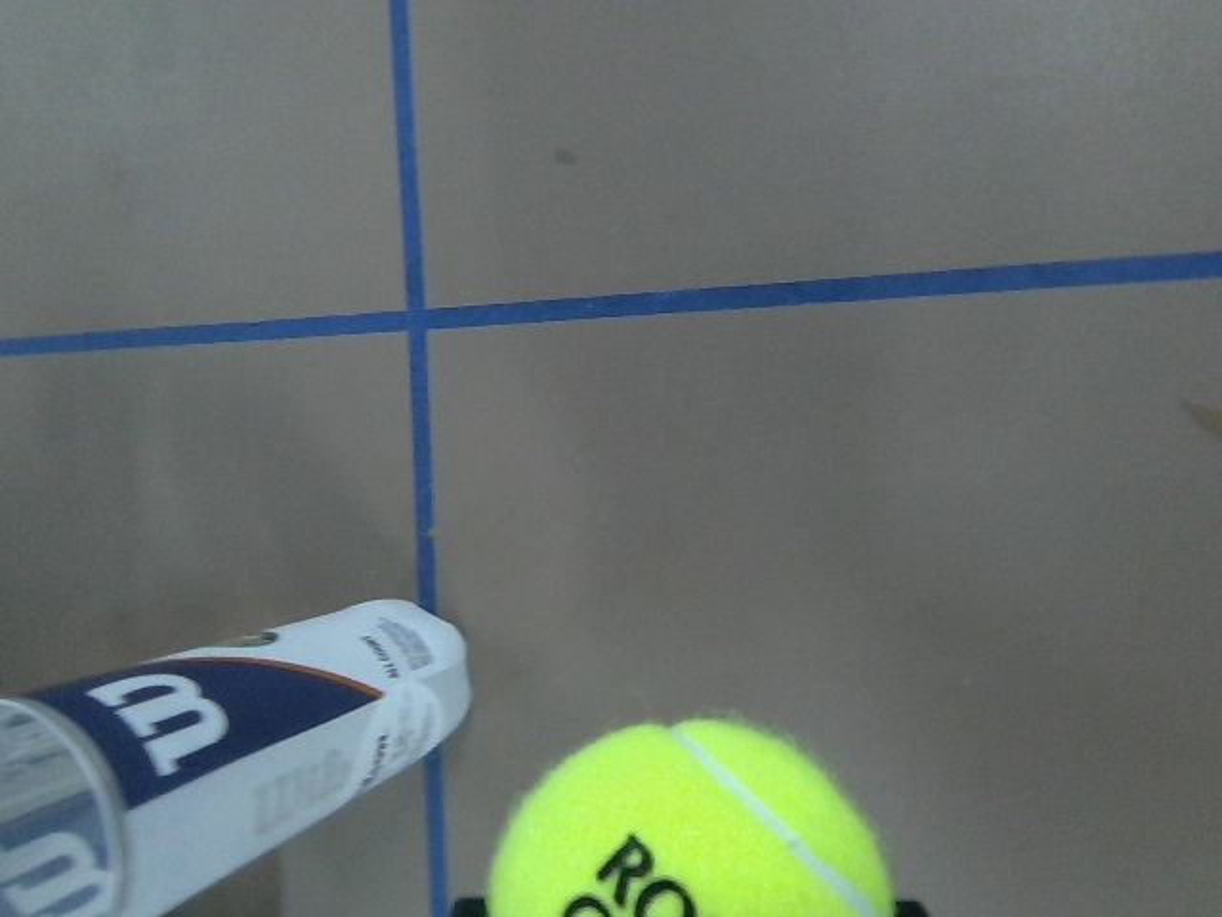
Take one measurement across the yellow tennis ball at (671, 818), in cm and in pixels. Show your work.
Real size ≈ 5.4 cm
Edge pixels: (512, 818), (860, 818)
Size in the image = 860 − 512 = 348 px
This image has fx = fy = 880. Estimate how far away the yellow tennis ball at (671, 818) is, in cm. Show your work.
Depth = focal length × real size ÷ size in the image = 880 × 5.4 ÷ 348 = 13.7 cm
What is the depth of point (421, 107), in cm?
42.5
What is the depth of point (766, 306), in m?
0.379
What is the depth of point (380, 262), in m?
0.434
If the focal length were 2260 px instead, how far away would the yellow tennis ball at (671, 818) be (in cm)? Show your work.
Depth = focal length × real size ÷ size in the image = 2260 × 5.4 ÷ 348 = 35.1 cm
